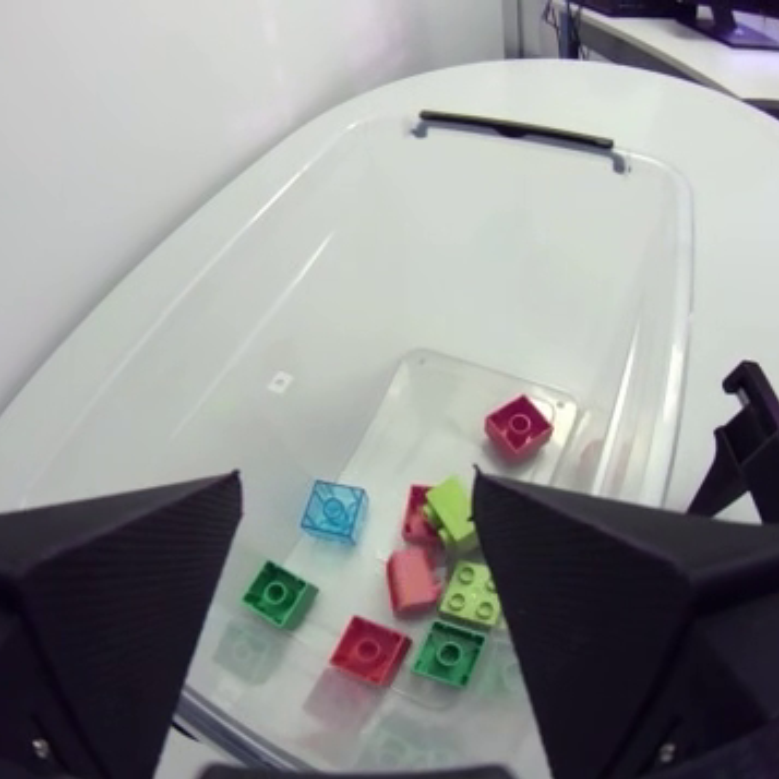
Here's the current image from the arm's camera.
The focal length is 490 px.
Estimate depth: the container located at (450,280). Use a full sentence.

The container located at (450,280) sits 12.5 inches from the camera.

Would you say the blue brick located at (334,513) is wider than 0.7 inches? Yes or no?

yes

